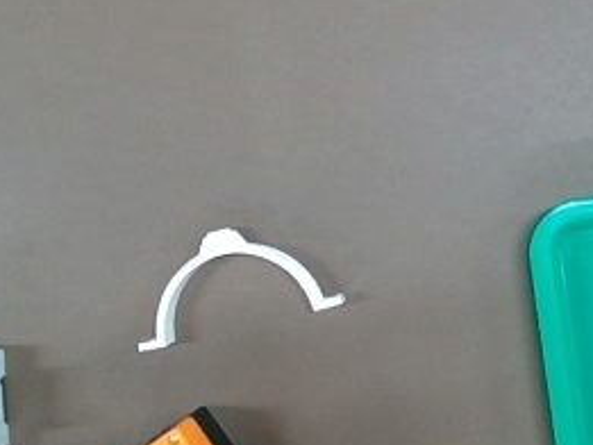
Please tell me the depth of the spot at pixel (410,334) as seen from the camera. Measure in cm.
That's 63.4 centimeters.
Distance of the spot at pixel (582,250) from the lens (cm)?
Depth: 60.5 centimeters.
For this image, determine the depth of the spot at pixel (566,37). Measure in cm.
60.1 centimeters from the camera.
